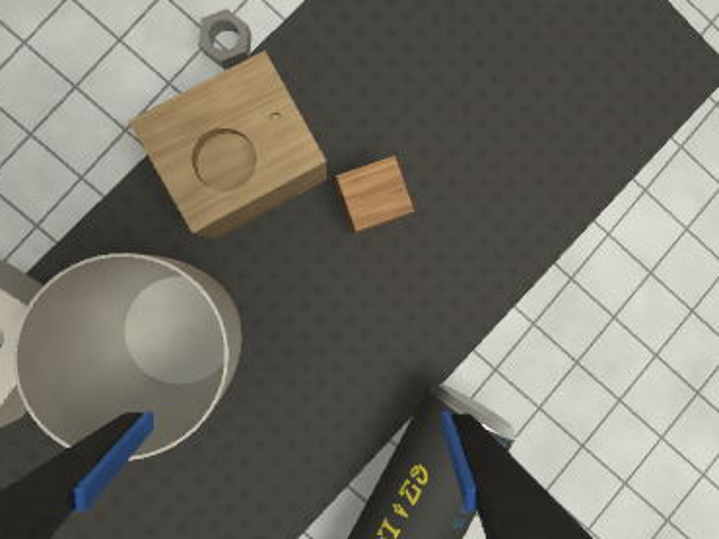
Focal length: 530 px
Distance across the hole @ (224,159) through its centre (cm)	3.0
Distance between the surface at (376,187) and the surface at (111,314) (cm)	15.6
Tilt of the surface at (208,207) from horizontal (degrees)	0
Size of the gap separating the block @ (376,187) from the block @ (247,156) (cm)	0.6
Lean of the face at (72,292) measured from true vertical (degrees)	3
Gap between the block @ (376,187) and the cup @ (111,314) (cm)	7.3
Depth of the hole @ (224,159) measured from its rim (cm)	1.1
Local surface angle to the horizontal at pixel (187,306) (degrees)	0
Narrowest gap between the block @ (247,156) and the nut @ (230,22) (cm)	2.1
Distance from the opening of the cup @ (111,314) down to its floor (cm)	8.4
